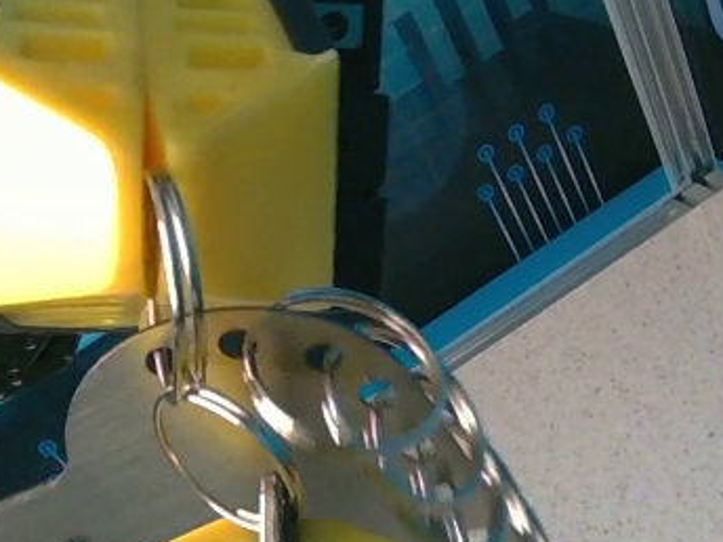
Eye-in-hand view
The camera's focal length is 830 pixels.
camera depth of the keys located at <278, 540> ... 8.0 cm
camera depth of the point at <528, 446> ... 71.5 cm
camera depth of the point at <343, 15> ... 16.6 cm
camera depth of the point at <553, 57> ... 83.4 cm
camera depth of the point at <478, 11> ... 78.6 cm
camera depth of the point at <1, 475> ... 80.0 cm
